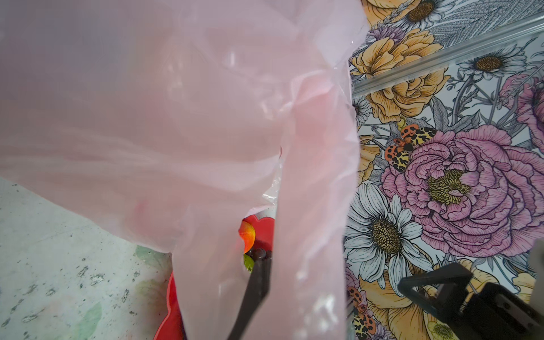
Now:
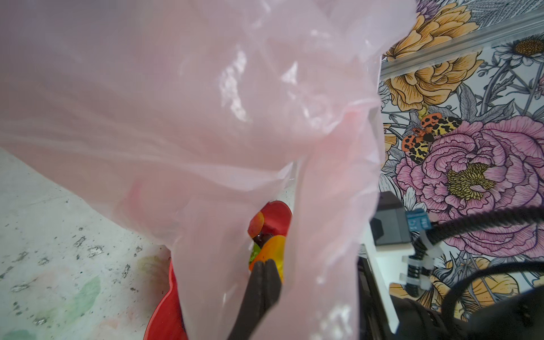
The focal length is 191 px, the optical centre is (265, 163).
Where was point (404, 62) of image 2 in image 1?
[381, 79]
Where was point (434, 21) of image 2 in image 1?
[402, 44]
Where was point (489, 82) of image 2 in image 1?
[457, 95]
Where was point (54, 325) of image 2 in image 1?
out of view
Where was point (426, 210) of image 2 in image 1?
[411, 216]
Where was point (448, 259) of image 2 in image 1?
[435, 262]
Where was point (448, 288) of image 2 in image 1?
[436, 290]
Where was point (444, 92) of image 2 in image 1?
[418, 104]
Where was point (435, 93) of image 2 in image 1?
[411, 106]
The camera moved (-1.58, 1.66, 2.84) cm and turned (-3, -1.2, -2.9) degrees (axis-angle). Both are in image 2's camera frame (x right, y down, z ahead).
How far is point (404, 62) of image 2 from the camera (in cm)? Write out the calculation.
In image 1: (381, 79)
Lens distortion: small, but non-square pixels can throw off triangulation
Depth by eye ≈ 65.0 cm
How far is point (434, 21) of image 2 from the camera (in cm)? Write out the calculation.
In image 1: (402, 44)
Lens distortion: small, but non-square pixels can throw off triangulation
Depth by eye ≈ 51.3 cm
